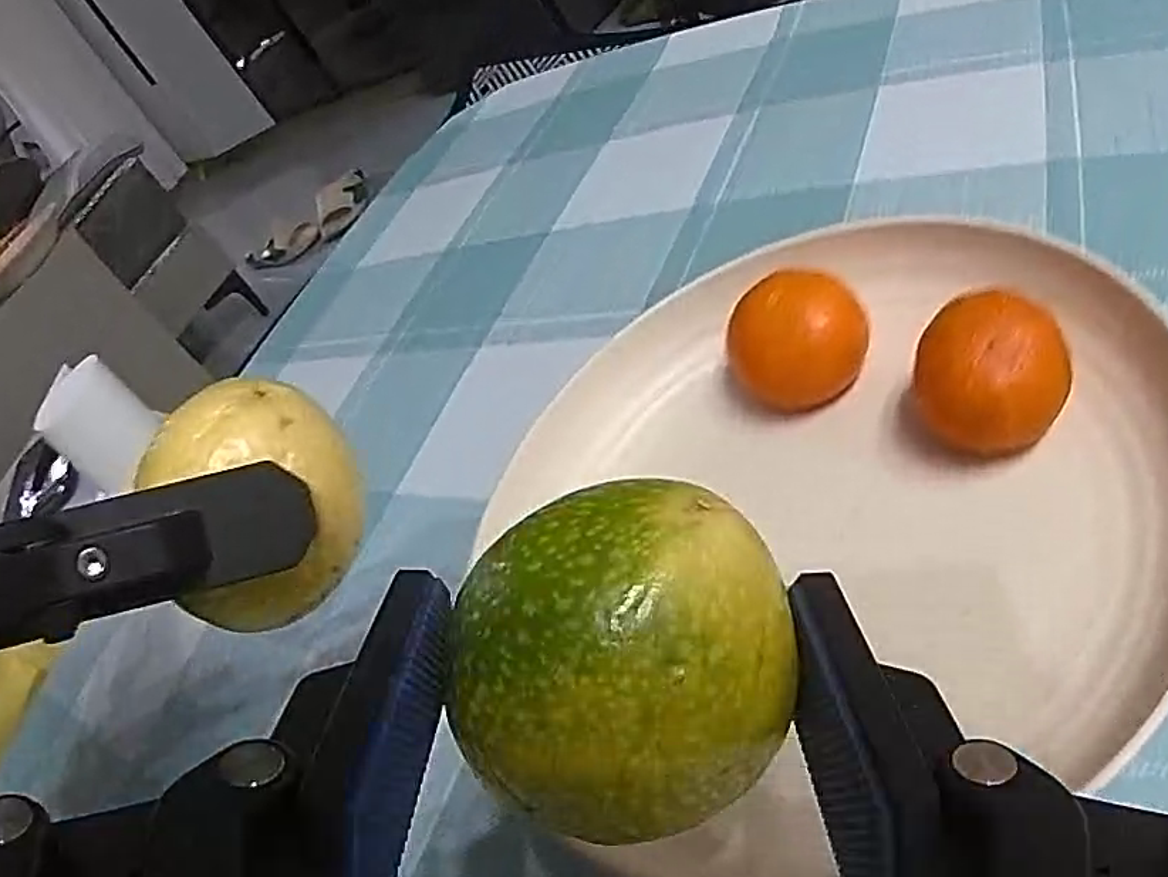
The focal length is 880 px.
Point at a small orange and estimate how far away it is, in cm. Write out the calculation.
Position in the image: (797, 336)
Opposite edges: (726, 340), (868, 340)
Apparent size = 868 - 726 = 142 px
Physical size ≈ 4.1 cm
Distance from the camera = focal length * physical size / apparent size = 880 * 4.1 / 142 = 25.4 cm
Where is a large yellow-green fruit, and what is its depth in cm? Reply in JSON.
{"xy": [624, 663], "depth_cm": 10.0}
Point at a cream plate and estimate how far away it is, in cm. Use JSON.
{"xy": [1057, 580], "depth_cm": 18.1}
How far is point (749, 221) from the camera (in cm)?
34.5
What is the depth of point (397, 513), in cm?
32.1
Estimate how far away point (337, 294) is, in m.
0.488
